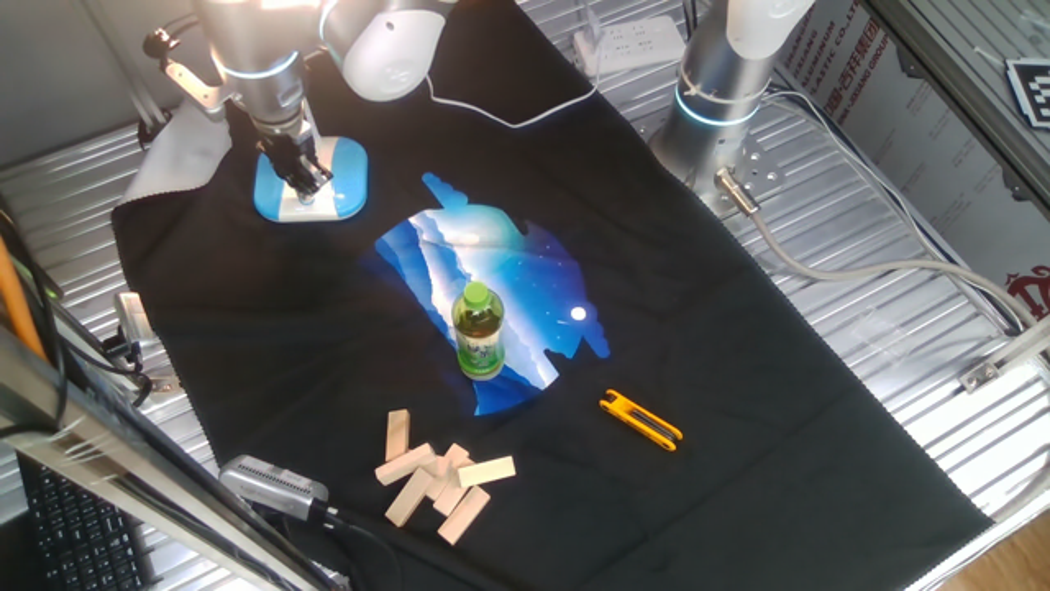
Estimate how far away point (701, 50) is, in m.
1.006
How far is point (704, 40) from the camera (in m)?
0.993
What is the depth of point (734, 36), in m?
0.944
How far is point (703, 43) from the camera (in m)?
0.998
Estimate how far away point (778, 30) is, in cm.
93.8
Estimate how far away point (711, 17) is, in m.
0.966
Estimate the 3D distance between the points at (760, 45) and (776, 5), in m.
0.065
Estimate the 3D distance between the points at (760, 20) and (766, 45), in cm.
5.6
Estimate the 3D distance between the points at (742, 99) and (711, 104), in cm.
4.2
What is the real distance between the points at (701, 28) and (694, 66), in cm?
5.2
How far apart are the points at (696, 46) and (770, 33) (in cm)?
10.7
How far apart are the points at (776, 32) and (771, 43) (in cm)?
2.1
